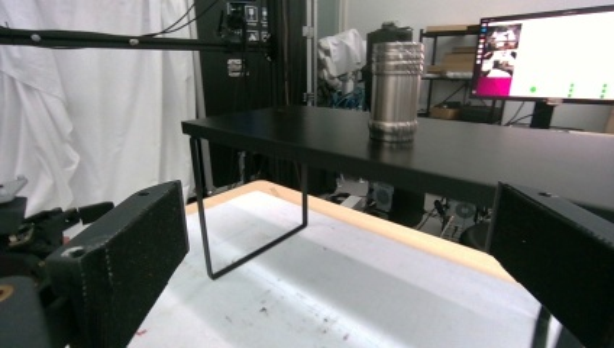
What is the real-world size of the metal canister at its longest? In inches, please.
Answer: 3.0 in
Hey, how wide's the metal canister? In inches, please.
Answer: 1.5 in
